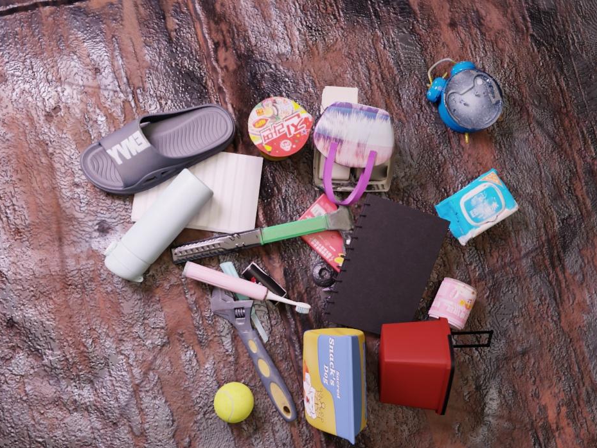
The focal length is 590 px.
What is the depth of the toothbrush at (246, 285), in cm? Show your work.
Edge pixels: (184, 268), (309, 308)
True size across the line of sight ≈ 22.3 cm
Size in the image = √((309 - 184)² + (308 - 268)²) = 131 px
Distance from the camera = focal length · true size / size in the image = 590 · 22.3 / 131 = 100.4 cm
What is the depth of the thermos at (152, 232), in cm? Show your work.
Edge pixels: (197, 178), (115, 274)
True size across the line of sight ≈ 21.1 cm
Size in the image = √((197 - 115)² + (274 - 178)²) = 126 px
Distance from the camera = focal length · true size / size in the image = 590 · 21.1 / 126 = 98.8 cm
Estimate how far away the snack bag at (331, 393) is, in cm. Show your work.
Edge pixels: (351, 329), (351, 444)
True size across the line of sight ≈ 18.5 cm
Size in the image = 444 - 329 = 115 px
Distance from the camera = focal length · true size / size in the image = 590 · 18.5 / 115 = 94.9 cm
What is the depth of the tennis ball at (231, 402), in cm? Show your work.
Edge pixels: (233, 381), (233, 423)
True size across the line of sight ≈ 6.9 cm
Size in the image = 423 - 381 = 42 px
Distance from the camera = focal length · true size / size in the image = 590 · 6.9 / 42 = 96.9 cm
